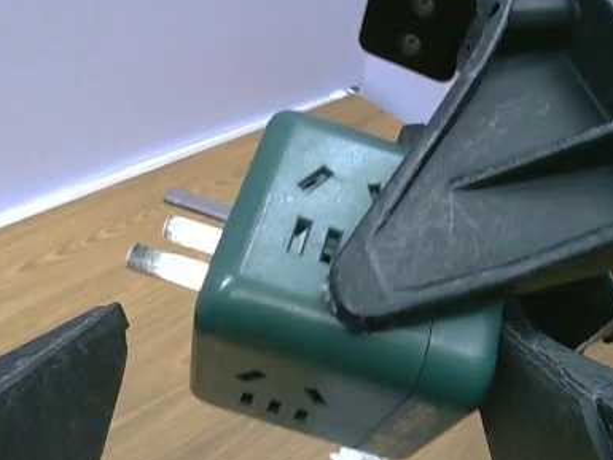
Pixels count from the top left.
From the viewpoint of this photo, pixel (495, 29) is 14 cm away.
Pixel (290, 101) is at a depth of 81 cm.
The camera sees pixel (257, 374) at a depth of 13 cm.
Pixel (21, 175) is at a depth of 60 cm.
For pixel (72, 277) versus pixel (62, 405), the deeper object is pixel (72, 277).
